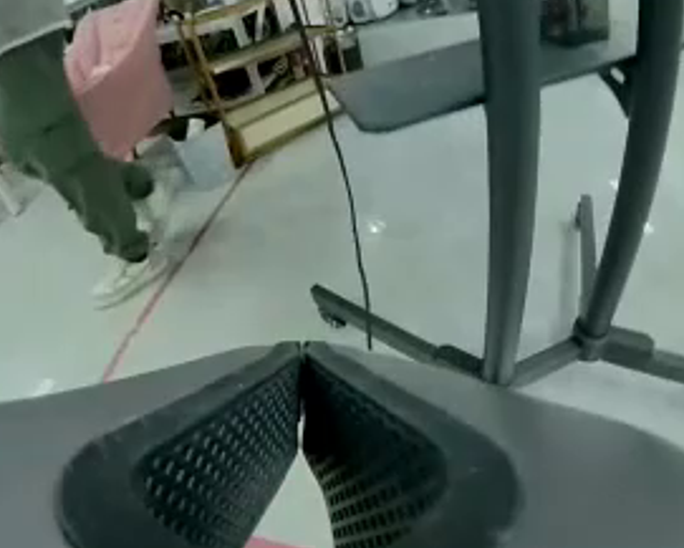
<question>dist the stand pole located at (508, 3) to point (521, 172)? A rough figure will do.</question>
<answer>159 millimeters</answer>
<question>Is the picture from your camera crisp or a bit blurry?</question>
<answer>A bit blurry</answer>
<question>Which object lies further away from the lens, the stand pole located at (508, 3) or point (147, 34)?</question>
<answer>Point (147, 34)</answer>
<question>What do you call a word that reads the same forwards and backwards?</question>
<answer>A word that reads the same in both directions is called a palindrome.</answer>
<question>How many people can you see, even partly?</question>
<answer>One person</answer>
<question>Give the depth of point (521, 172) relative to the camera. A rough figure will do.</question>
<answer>342 millimeters</answer>
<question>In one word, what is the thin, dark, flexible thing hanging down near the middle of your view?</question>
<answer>Cable</answer>
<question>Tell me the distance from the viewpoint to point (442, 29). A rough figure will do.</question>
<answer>1896 millimeters</answer>
